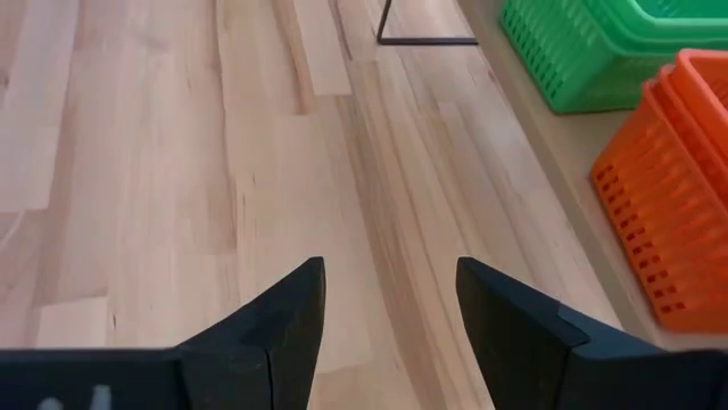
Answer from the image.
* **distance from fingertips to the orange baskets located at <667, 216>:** 133 millimeters
